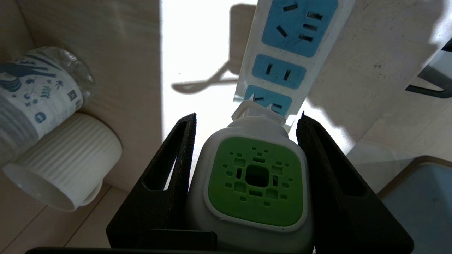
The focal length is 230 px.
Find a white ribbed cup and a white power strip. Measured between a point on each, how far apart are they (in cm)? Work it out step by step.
White ribbed cup: pixel (66, 158), depth: about 26.1 cm
White power strip: pixel (282, 46), depth: about 14.7 cm
Gap across the image: about 23.7 cm
Depth gap = 26.1 - 14.7 = 11.4 cm
Distance = sqrt(gap across the image^2 + depth gap^2) = sqrt(23.7^2 + 11.4^2) = 26.3 cm
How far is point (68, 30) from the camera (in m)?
0.227
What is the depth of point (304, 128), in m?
0.109
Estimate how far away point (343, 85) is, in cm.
18.1
